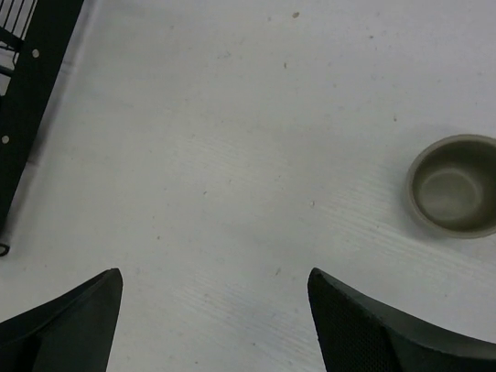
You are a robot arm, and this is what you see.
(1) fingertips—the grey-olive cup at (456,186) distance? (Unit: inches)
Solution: approximately 8.5 inches
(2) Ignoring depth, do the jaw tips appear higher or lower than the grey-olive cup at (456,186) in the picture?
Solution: lower
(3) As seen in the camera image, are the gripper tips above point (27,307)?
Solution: yes
